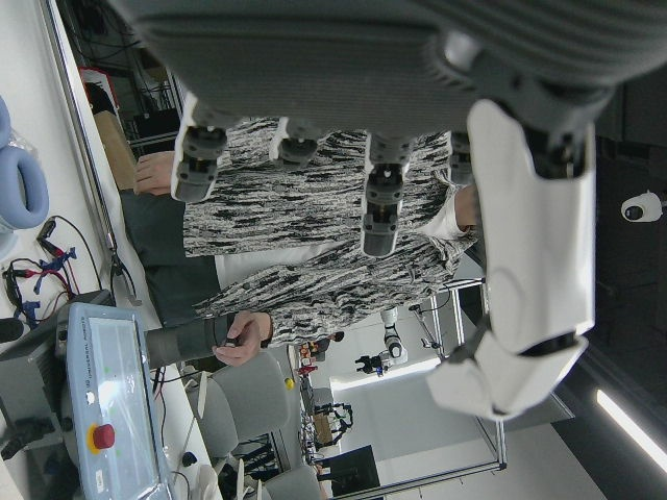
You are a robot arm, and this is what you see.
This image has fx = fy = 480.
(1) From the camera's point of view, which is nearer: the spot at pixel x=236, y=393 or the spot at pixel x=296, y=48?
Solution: The spot at pixel x=296, y=48
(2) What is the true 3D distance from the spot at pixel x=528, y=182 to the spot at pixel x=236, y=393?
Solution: Approx. 227.6 cm
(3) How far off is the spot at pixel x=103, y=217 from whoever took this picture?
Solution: Approx. 98.3 cm
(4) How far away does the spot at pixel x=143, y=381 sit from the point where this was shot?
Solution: Approx. 81.1 cm
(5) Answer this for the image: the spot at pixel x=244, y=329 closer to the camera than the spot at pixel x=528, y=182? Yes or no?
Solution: No
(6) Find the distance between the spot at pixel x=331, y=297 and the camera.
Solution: Approx. 106.7 cm
